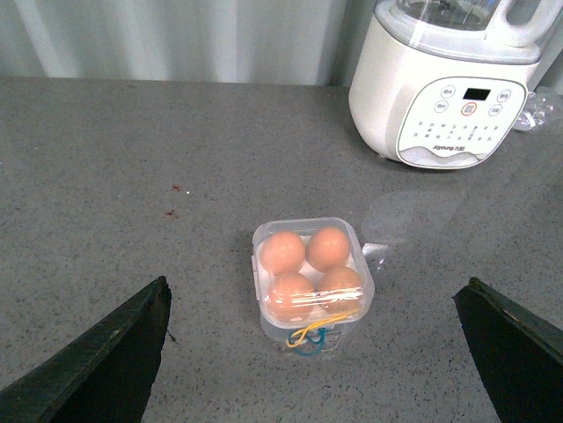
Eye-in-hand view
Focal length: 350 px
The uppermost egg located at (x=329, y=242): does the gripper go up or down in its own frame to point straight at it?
down
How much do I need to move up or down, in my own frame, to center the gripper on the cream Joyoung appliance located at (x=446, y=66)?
up by 1.8 cm
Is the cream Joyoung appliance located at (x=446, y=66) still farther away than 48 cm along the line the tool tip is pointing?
no
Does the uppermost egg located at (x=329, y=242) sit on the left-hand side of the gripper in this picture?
no
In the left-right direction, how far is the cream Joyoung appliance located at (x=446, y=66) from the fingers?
right by 18.3 cm
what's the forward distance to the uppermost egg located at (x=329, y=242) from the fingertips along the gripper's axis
about 19.7 cm
